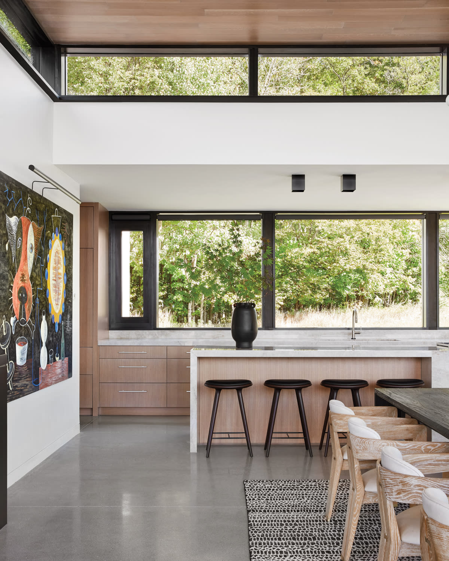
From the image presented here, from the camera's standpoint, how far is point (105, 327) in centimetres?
638

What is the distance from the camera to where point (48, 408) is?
4.28 m

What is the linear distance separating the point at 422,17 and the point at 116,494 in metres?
4.49

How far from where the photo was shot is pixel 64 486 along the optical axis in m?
3.60

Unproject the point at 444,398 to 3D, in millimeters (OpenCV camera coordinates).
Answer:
(1343, 719, 3020)

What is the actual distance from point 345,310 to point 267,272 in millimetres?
1184

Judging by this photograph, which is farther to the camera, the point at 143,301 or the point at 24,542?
the point at 143,301

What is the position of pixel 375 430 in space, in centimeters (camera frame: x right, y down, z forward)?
(82, 81, 267)

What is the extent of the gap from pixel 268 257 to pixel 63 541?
14.7 feet

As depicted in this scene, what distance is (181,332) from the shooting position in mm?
6609

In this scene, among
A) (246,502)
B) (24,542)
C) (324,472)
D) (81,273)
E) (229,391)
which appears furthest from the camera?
(81,273)

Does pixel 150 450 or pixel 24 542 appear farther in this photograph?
pixel 150 450

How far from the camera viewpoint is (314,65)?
15.3 ft

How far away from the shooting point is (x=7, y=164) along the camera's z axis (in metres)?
3.48

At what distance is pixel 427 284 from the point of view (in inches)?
262

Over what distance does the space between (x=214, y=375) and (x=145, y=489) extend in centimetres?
142

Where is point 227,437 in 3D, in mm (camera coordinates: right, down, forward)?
(30, 1480, 4672)

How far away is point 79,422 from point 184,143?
3072 mm

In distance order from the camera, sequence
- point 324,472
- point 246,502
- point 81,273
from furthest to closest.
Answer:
point 81,273 > point 324,472 > point 246,502

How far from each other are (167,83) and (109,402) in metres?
3.72

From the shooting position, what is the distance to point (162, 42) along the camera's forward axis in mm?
4629

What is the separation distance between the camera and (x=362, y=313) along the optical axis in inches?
263

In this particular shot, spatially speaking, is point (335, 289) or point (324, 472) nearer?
point (324, 472)
